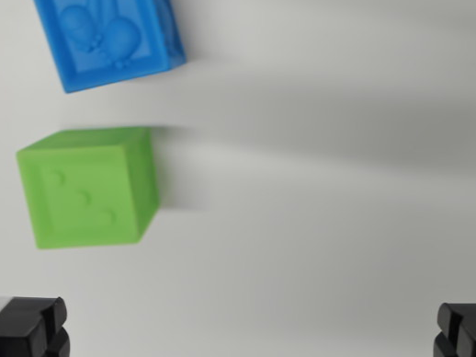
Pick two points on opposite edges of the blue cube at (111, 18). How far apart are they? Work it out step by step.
True span ≈ 6.4 cm
Endpoints: (47, 36), (170, 3)
Span in pixels = sqrt((170 - 47)^2 + (36 - 3)^2) = 127 px
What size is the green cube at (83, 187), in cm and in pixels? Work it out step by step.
True span ≈ 7.0 cm
Endpoints: (25, 191), (155, 183)
Span in pixels = sqrt((155 - 25)^2 + (191 - 183)^2) = 130 px
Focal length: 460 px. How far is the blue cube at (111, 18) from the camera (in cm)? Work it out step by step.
Distance = focal length * true span / span in pixels = 460 * 6.4 / 127 = 23.2 cm
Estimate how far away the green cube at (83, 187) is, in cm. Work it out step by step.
Distance = focal length * true span / span in pixels = 460 * 7.0 / 130 = 24.8 cm
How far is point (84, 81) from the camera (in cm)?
22.5
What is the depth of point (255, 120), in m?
0.279
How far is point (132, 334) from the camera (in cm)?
32.3
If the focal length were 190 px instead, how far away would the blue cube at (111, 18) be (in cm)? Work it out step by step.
Distance = focal length * true span / span in pixels = 190 * 6.4 / 127 = 9.6 cm
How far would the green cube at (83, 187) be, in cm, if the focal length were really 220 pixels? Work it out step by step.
Distance = focal length * true span / span in pixels = 220 * 7.0 / 130 = 11.8 cm
